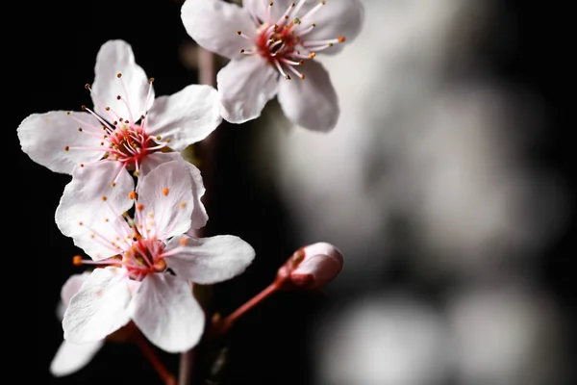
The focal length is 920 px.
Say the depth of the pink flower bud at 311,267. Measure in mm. Close to 104 millimetres.
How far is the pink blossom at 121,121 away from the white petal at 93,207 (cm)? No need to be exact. About 1 centimetre, straight-line.
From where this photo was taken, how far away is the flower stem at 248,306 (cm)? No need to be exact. Roughly 11 centimetres.
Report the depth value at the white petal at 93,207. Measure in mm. Maybe 97 millimetres.
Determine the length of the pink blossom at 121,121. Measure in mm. About 22 millimetres.
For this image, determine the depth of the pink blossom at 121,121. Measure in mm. The camera is 102 millimetres from the pink blossom at 121,121.
